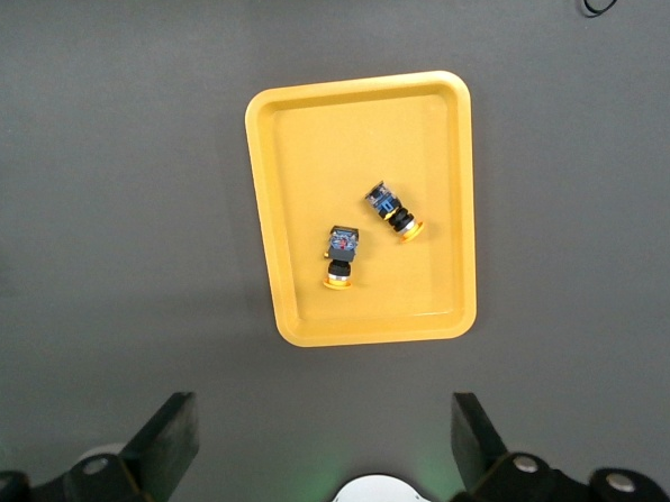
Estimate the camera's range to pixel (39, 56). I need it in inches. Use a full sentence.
The distance between the lens and pixel (39, 56) is 21.9 inches.
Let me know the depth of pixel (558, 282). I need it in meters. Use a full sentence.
The distance from the camera to pixel (558, 282) is 0.567 meters.
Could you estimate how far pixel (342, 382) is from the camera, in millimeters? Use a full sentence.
From where the picture was taken, pixel (342, 382) is about 637 millimeters away.
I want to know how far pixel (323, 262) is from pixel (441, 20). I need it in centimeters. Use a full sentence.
The actual distance between pixel (323, 262) and pixel (441, 20) is close to 32.7 centimeters.
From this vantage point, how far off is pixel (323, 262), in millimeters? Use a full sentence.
Pixel (323, 262) sits 590 millimeters from the camera.
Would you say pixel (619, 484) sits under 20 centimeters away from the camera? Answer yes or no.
yes
